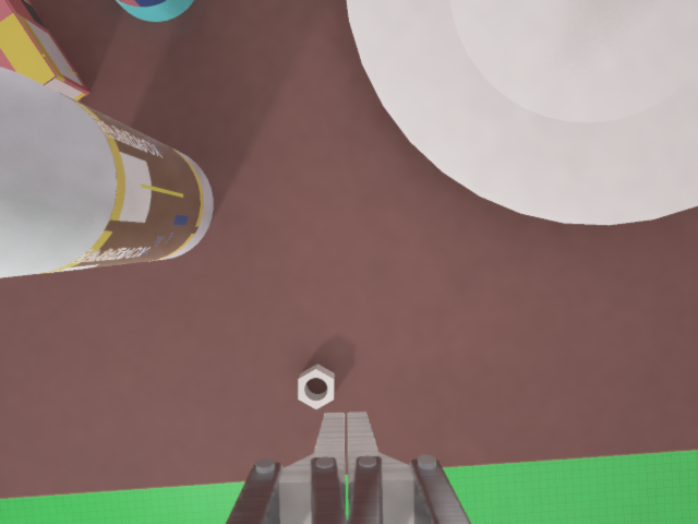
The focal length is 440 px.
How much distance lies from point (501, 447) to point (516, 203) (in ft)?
0.447

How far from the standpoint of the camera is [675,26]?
228 millimetres

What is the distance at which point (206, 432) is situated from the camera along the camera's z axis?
9.77 inches

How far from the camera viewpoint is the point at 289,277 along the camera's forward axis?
242 mm

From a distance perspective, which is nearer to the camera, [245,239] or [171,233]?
[171,233]

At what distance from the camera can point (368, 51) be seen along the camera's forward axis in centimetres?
21.8

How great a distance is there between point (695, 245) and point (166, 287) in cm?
29.3

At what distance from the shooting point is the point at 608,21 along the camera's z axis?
0.750 feet

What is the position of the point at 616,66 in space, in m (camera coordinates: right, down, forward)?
(0.141, -0.103, 0.230)

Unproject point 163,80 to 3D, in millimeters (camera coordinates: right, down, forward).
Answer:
(-101, -99, 238)

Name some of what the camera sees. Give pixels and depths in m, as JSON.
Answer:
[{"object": "bottle", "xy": [88, 187], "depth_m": 0.129}, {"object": "nut", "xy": [311, 396], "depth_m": 0.240}]

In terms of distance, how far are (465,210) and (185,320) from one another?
16.7 cm

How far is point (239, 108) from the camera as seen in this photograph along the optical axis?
0.238 metres

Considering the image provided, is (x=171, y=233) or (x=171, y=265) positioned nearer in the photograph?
(x=171, y=233)

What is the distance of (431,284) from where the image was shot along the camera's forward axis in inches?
9.51

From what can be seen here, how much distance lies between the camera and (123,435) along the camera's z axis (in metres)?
0.249

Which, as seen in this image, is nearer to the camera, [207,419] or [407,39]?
[407,39]

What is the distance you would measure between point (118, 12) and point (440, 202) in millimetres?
203
